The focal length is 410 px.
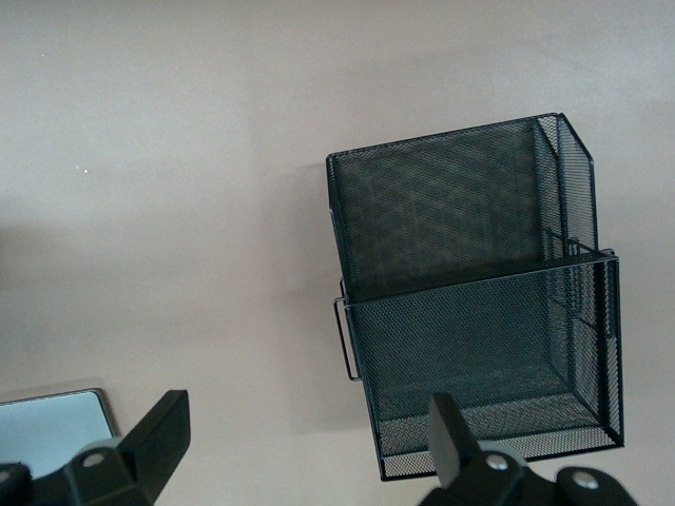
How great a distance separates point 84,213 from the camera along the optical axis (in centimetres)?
51.5

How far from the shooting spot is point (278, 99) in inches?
18.89

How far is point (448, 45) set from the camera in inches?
18.26

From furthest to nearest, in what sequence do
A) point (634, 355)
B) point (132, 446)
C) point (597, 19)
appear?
point (634, 355)
point (597, 19)
point (132, 446)

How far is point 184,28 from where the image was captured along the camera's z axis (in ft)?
1.525

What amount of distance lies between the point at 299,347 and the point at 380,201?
0.729ft

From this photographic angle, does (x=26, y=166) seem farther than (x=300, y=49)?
Yes

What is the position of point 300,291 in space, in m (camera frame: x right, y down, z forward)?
(-0.052, 0.048, 0.533)

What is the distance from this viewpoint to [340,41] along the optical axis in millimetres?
465

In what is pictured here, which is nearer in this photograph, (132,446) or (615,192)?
(132,446)

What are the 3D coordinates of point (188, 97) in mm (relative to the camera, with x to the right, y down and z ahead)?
(-180, -187, 481)

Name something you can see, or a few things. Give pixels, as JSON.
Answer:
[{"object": "mesh basket", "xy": [475, 306]}]

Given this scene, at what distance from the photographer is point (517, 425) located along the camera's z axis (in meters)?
0.450

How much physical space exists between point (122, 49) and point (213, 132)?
5.44 inches

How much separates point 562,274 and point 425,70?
28.4 centimetres

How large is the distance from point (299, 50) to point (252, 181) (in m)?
0.162

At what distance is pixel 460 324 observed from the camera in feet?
1.753

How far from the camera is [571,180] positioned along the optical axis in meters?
0.411
